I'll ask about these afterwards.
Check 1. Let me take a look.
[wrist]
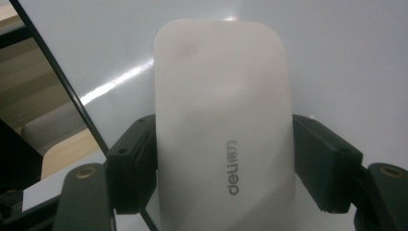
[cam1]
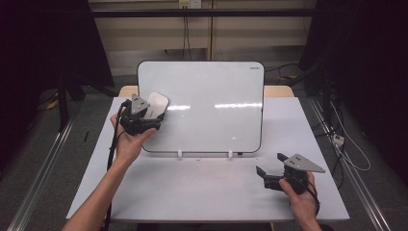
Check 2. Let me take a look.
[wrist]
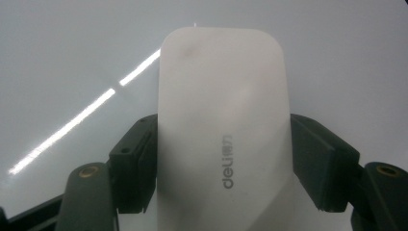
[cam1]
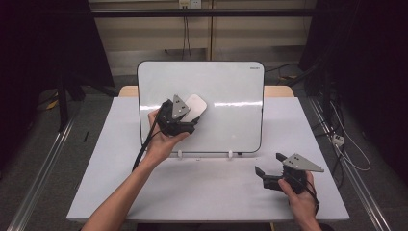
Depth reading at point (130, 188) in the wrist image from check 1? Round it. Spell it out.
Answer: seven centimetres
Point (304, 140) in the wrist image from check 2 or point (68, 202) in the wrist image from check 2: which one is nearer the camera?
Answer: point (68, 202) in the wrist image from check 2
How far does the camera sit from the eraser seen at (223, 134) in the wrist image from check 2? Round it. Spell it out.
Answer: nine centimetres
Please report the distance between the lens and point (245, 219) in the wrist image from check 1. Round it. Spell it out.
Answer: nine centimetres
